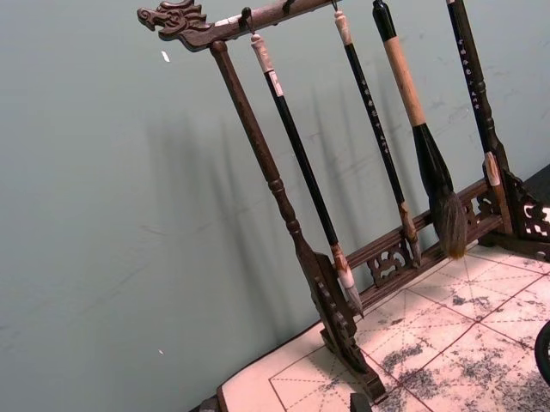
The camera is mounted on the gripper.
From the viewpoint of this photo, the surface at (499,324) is 24.0 centimeters away.
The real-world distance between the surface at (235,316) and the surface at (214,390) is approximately 8.1 centimeters.
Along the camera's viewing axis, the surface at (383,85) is 37.1 centimeters out.
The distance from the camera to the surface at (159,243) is 33.4 centimeters.
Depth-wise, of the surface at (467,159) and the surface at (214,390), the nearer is the surface at (214,390).
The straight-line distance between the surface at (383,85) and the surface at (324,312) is 25.8 centimeters.
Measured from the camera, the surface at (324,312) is 24.8 centimeters away.
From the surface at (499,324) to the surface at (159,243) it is 29.4 centimeters.
